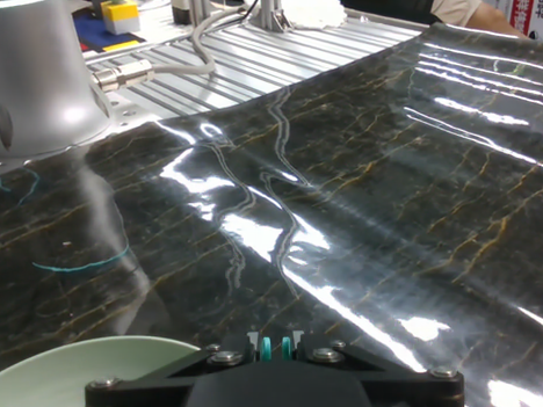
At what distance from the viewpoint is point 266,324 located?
14.47 inches

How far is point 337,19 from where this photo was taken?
103.8 centimetres

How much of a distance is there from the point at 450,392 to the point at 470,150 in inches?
19.37

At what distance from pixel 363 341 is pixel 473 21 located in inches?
61.54

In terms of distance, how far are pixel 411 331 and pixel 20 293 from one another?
29.1cm

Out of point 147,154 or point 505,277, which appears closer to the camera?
point 505,277

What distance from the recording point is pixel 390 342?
348 mm

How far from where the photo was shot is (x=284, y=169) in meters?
0.55

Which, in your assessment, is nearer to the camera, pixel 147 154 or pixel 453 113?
pixel 147 154

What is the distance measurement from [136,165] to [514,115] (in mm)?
454

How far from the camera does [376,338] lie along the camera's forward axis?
0.35m

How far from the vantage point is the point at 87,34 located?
51.55 inches

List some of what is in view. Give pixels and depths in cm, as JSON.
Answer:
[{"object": "pale plate", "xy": [60, 370], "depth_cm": 31.4}]

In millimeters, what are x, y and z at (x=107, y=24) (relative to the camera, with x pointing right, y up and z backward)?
(-408, 444, -1314)

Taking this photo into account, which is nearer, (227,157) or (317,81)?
(227,157)

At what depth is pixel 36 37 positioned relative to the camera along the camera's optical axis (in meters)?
0.54

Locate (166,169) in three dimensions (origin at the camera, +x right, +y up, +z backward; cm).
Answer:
(-11.2, 3.6, -56.0)

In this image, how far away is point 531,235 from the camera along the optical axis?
17.18 inches
